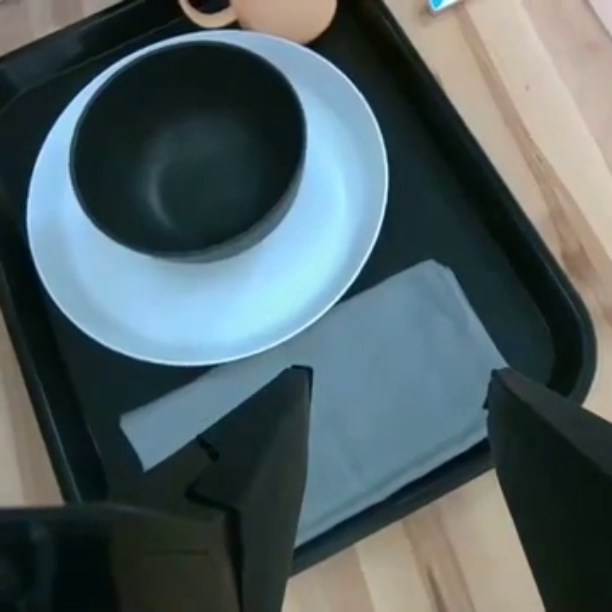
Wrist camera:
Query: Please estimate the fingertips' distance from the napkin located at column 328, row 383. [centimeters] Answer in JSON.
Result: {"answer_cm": 26}
